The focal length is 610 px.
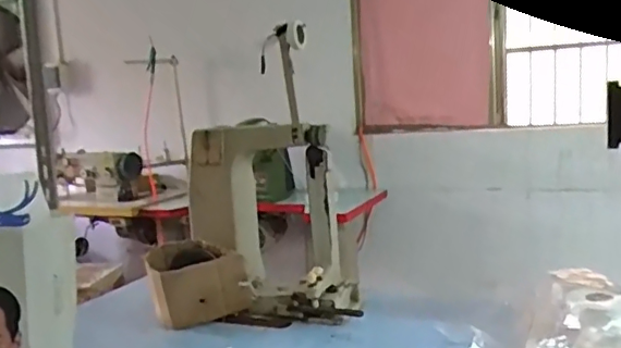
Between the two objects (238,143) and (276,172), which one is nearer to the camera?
(238,143)

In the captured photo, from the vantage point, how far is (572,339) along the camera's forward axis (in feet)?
3.103

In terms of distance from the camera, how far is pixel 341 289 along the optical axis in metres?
1.324

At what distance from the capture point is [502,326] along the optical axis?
47.66 inches

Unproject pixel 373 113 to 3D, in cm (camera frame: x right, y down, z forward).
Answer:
(30.1, -29.0, 294.9)

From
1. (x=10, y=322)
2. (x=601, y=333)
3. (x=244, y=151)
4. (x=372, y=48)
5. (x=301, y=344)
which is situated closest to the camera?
(x=10, y=322)

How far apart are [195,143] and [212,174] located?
10.0 centimetres

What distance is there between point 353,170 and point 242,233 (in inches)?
64.52

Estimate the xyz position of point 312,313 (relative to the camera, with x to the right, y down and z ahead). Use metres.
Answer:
(0.003, 0.289, 1.269)

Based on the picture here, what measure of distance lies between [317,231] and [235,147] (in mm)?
255

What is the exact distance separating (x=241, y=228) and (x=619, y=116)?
79.4cm

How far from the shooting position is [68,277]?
0.871 metres

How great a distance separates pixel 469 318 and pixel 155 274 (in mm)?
640

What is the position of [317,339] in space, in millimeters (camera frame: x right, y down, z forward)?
(14, 332, 1228)

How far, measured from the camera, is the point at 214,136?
1359 millimetres

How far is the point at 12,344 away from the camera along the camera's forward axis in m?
0.807

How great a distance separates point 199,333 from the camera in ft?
4.255

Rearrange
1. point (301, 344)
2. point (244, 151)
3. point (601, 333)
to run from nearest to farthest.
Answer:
point (601, 333) → point (301, 344) → point (244, 151)

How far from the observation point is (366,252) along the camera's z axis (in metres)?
2.929

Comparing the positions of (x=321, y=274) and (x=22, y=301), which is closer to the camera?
(x=22, y=301)

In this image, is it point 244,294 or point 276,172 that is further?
point 276,172

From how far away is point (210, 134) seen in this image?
4.480ft

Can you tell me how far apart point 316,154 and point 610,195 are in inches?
62.93
